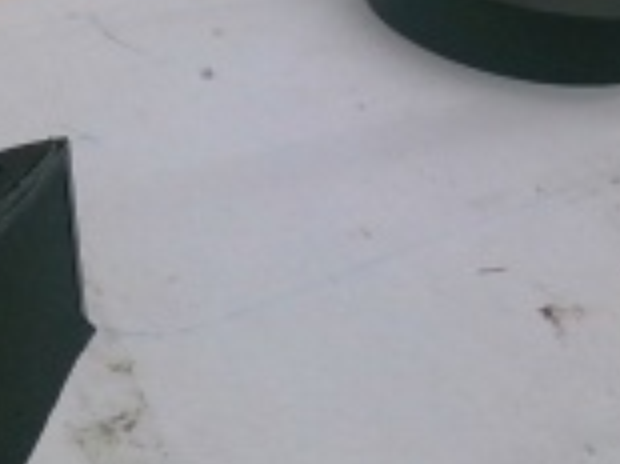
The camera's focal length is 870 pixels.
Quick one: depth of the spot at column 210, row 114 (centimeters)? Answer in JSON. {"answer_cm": 30.3}
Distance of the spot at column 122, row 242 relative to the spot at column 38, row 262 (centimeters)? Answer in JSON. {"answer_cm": 15.9}
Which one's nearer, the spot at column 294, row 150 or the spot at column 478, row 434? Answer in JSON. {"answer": "spot at column 478, row 434"}
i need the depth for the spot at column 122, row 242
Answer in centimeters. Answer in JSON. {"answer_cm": 24.8}
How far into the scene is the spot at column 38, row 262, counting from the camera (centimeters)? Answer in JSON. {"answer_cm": 9.1}
